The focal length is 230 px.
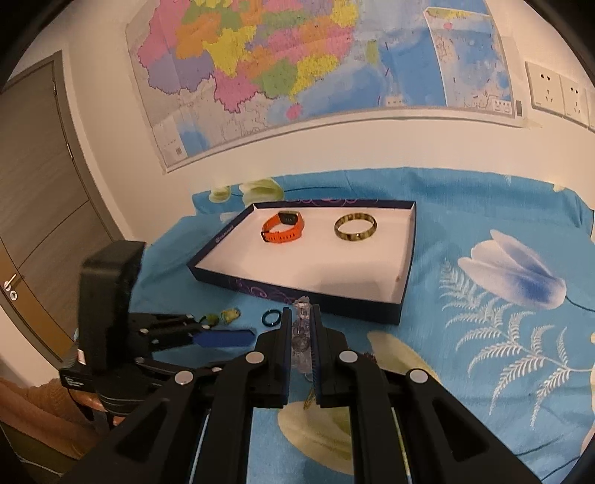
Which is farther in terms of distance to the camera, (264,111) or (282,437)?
(264,111)

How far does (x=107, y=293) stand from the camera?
9.1cm

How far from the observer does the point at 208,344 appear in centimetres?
19.4

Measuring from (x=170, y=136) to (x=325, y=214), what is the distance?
53.4 cm

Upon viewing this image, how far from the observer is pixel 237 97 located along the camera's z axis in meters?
0.39

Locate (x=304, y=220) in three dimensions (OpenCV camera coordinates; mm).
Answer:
(9, -62, 376)

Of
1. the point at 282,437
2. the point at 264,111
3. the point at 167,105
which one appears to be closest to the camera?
the point at 282,437

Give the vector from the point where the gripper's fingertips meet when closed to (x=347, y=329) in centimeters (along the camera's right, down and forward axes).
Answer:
(4.4, 3.0, 7.2)

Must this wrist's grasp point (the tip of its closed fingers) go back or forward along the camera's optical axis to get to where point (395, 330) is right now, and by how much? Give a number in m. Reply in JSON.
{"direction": "forward", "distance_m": 0.055}

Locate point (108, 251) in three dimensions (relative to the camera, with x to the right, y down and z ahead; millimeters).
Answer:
(-117, -4, 104)

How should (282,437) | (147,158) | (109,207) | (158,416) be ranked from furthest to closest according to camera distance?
(109,207)
(147,158)
(282,437)
(158,416)

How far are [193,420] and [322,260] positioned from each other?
0.25 m

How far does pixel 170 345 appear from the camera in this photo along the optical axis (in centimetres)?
16.9

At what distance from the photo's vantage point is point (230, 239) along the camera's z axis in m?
0.38

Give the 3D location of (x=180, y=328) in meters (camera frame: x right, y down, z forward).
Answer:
(-0.109, 0.066, 0.183)

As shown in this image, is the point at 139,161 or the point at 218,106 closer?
the point at 218,106

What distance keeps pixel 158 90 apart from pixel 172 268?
0.52 m

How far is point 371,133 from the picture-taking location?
34.3 centimetres

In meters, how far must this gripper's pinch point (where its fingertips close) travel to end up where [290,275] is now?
0.15

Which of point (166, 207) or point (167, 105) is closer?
point (167, 105)

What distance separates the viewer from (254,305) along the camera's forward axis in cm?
25.9

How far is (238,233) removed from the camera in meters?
0.40

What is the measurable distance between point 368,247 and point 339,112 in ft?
0.82

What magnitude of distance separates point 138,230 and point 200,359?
1181 millimetres

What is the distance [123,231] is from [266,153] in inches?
46.11

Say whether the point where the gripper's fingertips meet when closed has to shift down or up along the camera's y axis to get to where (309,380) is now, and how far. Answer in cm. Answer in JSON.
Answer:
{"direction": "down", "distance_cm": 6.6}

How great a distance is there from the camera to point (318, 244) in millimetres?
317
